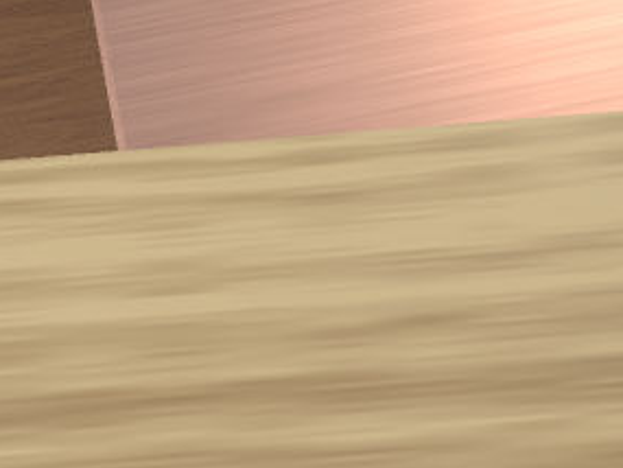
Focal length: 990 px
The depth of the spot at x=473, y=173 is 22.2 centimeters.
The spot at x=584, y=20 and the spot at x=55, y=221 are 13.5 centimeters apart.
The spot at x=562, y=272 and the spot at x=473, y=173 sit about 2.9 centimeters from each other.
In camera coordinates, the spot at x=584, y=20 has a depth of 24.7 centimeters.
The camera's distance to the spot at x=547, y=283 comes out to 21.0 centimeters.
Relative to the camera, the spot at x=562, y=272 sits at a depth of 21.1 centimeters.
